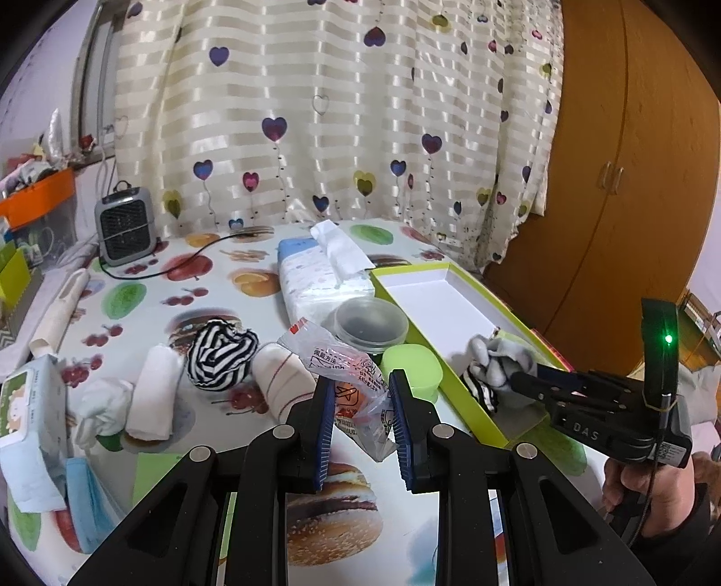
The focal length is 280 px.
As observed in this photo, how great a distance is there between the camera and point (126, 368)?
21.9cm

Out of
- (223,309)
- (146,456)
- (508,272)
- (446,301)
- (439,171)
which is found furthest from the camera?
(508,272)

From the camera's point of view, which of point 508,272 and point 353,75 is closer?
point 353,75

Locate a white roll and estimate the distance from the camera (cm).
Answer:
(284, 379), 20.6 cm

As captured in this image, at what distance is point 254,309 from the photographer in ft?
1.091

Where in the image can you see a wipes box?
(27, 415)

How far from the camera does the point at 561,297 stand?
84.5cm

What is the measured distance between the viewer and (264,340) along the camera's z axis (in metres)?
0.294

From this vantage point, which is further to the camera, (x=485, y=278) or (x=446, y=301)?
(x=485, y=278)

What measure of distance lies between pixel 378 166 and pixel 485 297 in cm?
48.7

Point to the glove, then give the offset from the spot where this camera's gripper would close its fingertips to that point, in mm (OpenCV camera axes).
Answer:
(495,356), offset (123, 11, 98)

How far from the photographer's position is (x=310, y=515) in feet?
0.517

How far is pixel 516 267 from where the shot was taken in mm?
1013

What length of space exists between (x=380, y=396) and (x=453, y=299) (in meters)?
0.332

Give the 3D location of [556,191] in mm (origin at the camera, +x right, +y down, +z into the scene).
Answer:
(726, -425, 773)

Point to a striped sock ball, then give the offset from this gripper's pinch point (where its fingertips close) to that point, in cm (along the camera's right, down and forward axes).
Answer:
[221, 356], offset (-12.7, 1.2, 10.0)

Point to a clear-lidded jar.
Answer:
(369, 322)

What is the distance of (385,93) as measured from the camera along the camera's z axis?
0.542 metres

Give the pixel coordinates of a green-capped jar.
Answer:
(409, 368)

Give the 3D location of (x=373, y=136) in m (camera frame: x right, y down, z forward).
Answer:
(0.035, -0.439, 0.624)

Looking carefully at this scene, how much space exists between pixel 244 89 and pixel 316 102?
0.563 ft

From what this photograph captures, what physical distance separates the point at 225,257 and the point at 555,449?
0.539 metres

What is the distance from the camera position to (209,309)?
0.319 meters
